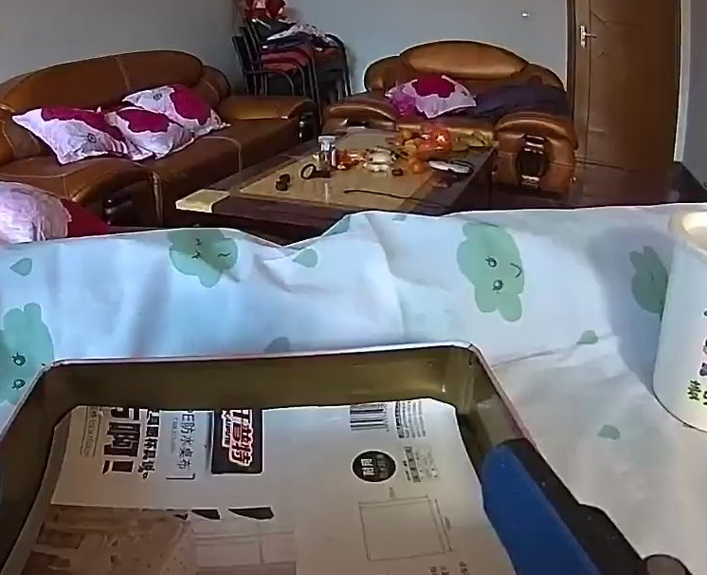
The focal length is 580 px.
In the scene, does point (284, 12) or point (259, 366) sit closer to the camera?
point (259, 366)

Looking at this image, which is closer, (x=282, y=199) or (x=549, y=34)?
(x=282, y=199)

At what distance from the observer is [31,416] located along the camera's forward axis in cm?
21.9

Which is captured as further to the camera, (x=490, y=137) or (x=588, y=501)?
(x=490, y=137)

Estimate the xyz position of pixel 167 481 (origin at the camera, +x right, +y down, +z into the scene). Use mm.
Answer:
(-79, 86, 237)

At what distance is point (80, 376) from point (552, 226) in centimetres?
29.9

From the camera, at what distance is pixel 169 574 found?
0.629 ft

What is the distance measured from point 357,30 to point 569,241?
14.112 ft

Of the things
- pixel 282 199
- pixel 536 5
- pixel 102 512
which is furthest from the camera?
pixel 536 5

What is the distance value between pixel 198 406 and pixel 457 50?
3.99 meters

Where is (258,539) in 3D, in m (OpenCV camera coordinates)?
(-0.034, 0.099, 0.211)

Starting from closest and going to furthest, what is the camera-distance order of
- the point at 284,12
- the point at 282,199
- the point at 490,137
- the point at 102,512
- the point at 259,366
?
the point at 102,512 → the point at 259,366 → the point at 282,199 → the point at 490,137 → the point at 284,12

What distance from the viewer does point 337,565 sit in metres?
0.20

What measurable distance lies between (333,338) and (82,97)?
9.170ft

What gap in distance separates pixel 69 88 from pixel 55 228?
1672 mm

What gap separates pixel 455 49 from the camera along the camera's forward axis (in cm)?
379.0

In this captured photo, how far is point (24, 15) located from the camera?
242.3cm

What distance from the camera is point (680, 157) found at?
397.1cm

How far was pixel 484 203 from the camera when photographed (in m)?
2.28

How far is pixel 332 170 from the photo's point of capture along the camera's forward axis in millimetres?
1988

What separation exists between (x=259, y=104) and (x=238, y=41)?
875mm

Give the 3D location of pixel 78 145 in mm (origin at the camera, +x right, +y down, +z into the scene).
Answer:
(-1093, -577, 2105)

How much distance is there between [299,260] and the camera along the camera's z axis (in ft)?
1.08
